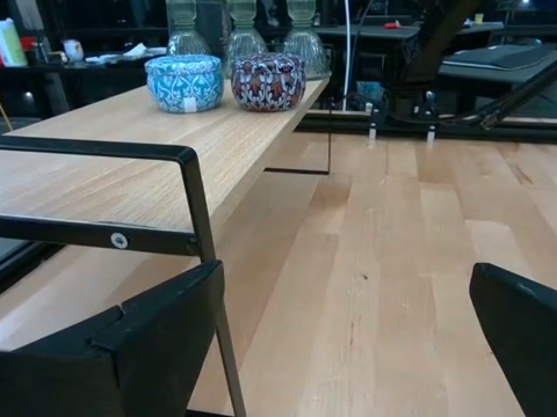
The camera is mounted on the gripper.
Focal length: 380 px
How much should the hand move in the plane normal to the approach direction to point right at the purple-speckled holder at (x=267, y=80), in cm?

Left by 4.8 centimetres, up by 5.2 centimetres.

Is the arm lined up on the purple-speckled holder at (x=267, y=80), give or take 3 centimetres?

No.

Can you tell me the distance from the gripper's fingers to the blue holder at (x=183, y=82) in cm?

Approx. 27.7 centimetres.

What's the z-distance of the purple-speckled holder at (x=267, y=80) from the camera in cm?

Approx. 31.6 centimetres.

